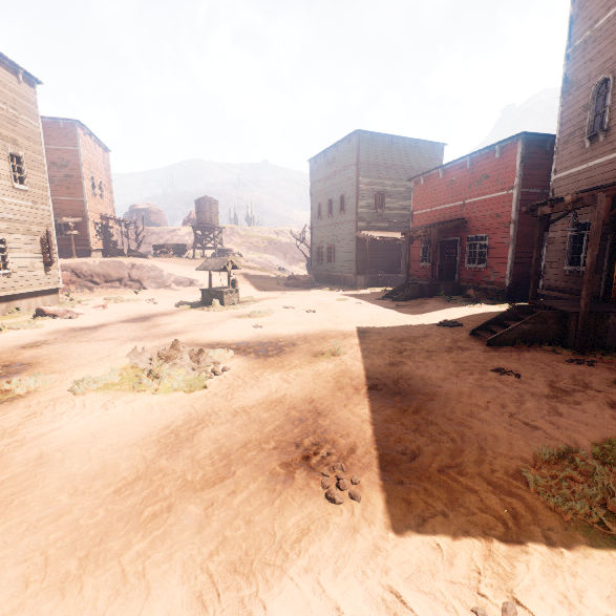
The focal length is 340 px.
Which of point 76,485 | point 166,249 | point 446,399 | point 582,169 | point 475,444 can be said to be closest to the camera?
point 76,485

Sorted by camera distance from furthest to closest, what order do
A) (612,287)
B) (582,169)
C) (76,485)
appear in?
(582,169)
(612,287)
(76,485)

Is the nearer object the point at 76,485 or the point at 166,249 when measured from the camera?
the point at 76,485

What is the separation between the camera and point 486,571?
8.50 feet

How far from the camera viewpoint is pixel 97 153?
103 ft

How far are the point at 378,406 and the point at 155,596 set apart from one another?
381cm

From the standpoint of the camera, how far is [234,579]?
8.32 feet

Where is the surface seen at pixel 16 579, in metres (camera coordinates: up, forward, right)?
(-2.10, 2.53, -2.26)

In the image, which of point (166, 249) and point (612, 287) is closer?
point (612, 287)

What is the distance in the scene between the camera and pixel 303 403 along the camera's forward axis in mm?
5595

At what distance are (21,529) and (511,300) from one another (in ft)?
54.9

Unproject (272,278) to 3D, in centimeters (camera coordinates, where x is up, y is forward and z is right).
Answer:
(266, 3036, -324)

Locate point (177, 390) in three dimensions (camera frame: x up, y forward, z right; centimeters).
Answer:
(-153, 615, -241)

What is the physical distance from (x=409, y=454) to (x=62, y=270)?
2739cm

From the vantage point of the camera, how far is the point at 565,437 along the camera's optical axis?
14.8 feet

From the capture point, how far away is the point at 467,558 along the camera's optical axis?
271 cm

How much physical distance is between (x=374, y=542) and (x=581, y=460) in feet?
9.62

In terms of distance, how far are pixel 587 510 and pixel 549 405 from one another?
8.21 feet

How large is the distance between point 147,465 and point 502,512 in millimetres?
3825

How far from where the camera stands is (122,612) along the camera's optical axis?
2.30 metres

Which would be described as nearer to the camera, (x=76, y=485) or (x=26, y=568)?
(x=26, y=568)

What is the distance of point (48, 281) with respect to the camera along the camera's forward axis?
56.2 feet

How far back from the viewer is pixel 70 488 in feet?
11.6
